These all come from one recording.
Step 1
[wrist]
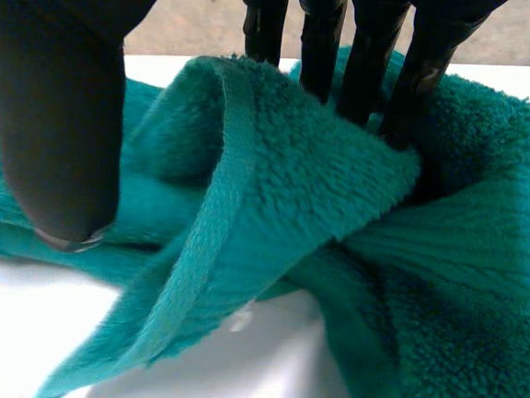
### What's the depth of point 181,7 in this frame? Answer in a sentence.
Point 181,7 sits about 70.6 cm away.

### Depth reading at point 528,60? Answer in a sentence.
That's 52.2 cm.

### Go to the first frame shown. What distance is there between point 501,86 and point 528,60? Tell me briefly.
About 13.1 cm.

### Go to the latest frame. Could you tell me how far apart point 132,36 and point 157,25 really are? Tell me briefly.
Roughly 7.7 cm in a straight line.

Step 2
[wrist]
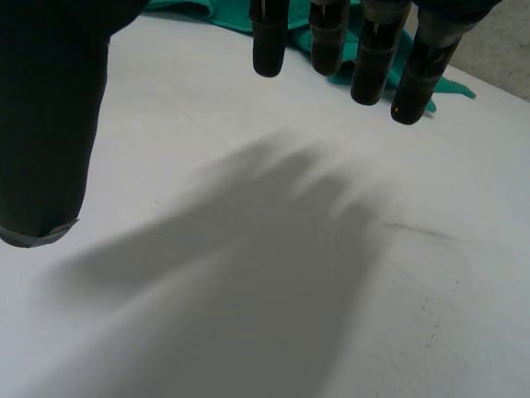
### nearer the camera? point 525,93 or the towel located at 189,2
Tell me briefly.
Closer: the towel located at 189,2

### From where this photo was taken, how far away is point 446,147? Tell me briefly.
Somewhere near 30.3 cm.

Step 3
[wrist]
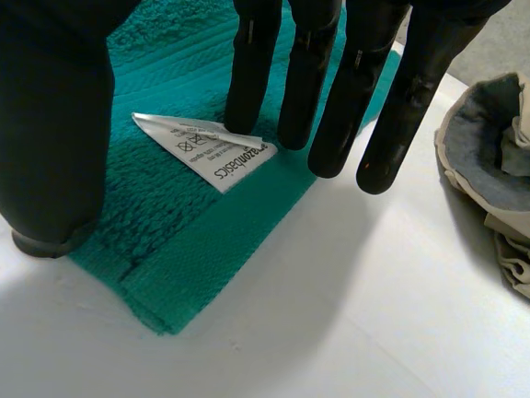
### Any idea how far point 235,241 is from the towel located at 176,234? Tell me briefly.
Roughly 2.0 cm in a straight line.

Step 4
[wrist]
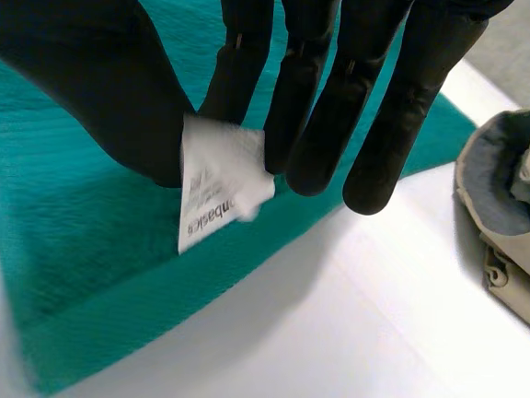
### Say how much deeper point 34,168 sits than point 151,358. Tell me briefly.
By about 2.3 cm.

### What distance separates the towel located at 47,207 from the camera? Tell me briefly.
12.9 cm.

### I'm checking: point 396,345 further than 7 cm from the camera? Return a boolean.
true

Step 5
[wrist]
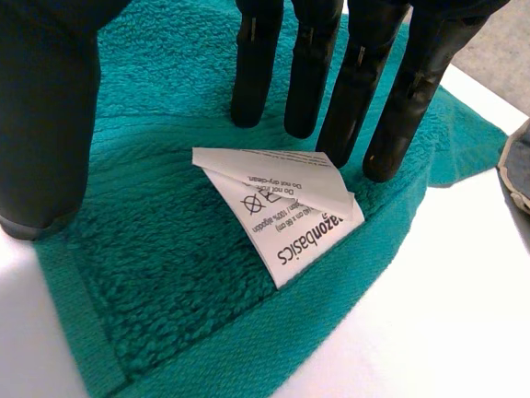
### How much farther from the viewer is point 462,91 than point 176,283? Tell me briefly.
Close to 36.2 cm.

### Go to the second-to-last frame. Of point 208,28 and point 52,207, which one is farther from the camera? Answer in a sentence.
Point 208,28 is deeper.

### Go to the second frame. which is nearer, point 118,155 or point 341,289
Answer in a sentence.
Point 341,289 is closer to the camera.

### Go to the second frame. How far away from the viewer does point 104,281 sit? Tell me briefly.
Roughly 12.5 cm.

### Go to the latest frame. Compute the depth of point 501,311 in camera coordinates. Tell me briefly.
About 16.0 cm.

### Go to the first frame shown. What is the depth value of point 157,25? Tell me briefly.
75.1 cm or so.

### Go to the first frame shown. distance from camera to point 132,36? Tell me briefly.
Close to 78.9 cm.

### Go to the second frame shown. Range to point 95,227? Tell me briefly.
About 14.2 cm from the camera.

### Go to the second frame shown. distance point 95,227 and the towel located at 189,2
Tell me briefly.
approx 31.8 cm

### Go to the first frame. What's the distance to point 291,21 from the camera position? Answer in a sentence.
Its depth is about 63.1 cm.

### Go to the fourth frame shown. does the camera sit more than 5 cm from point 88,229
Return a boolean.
true

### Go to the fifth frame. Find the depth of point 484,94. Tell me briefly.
Around 52.3 cm.

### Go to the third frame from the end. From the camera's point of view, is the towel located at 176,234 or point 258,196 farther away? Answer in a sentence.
Point 258,196, it's more distant.

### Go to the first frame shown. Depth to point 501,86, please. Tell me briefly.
44.5 cm or so.

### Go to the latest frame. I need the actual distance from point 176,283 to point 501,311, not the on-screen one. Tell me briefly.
roughly 14.4 cm

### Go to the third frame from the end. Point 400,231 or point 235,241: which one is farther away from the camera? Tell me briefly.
Point 400,231, by depth.

